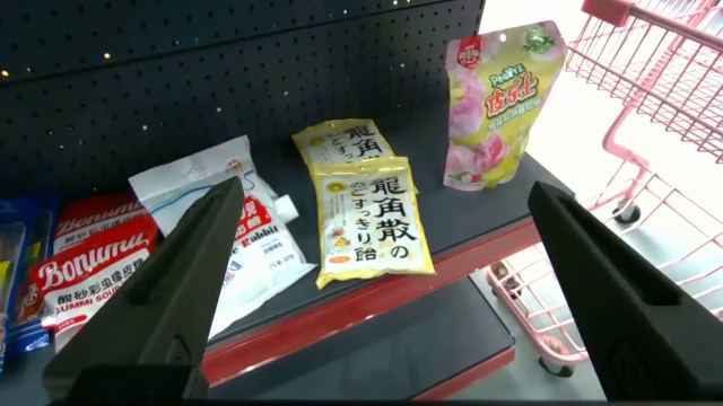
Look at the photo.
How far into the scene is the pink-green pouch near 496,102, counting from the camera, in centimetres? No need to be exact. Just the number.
44
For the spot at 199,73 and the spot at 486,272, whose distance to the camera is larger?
spot at 486,272
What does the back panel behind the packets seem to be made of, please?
Perforated board, possibly metal
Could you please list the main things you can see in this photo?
There are several packaged goods on a dark shelf, a pink wire cart, and two dark gripper fingers.
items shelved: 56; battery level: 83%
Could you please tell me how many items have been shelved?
56 items have been shelved.
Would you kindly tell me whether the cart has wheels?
Yes, the cart has wheels.
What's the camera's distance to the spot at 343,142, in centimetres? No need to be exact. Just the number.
56
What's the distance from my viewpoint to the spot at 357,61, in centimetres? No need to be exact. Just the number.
55
